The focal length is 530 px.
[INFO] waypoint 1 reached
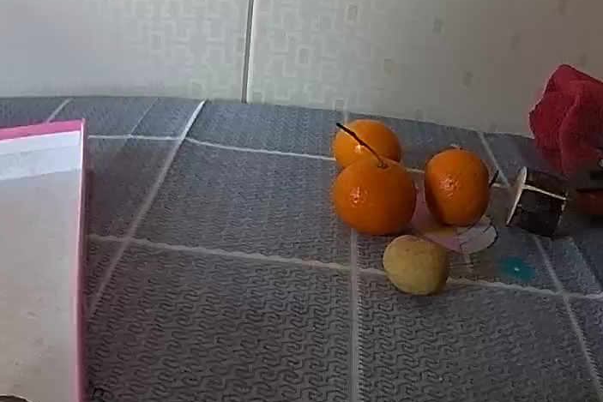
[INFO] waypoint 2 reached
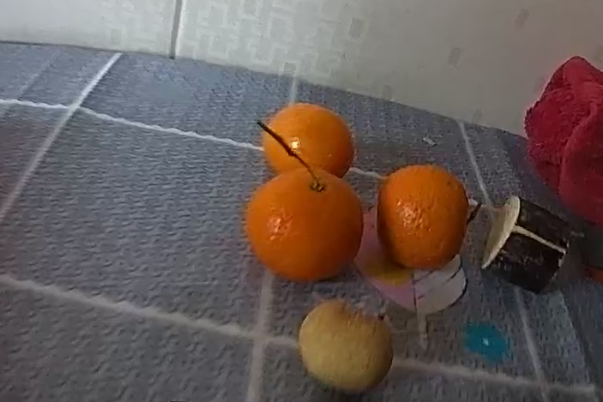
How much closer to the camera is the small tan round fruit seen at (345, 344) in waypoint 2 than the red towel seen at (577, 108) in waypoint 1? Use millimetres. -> 137
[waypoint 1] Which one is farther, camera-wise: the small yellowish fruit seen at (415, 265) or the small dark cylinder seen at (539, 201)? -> small dark cylinder
